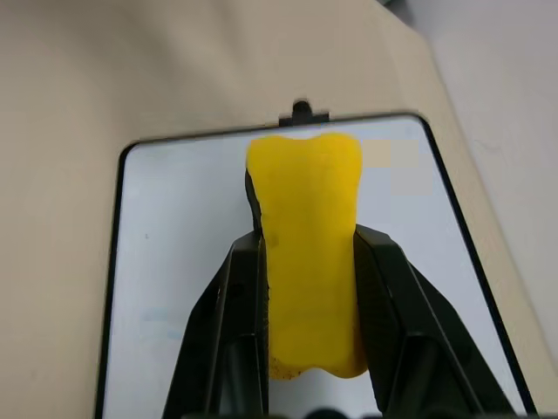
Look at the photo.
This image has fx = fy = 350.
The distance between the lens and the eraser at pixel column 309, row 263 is 8.9 cm.
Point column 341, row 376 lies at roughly 8.3 cm from the camera.
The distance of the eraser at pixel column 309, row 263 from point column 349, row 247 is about 1.1 cm.
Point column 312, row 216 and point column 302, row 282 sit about 1.8 cm from each other.
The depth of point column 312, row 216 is 9.4 cm.
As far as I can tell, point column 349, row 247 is 9.1 cm from the camera.
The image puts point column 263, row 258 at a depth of 8.5 cm.
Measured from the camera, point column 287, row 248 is 9.1 cm away.
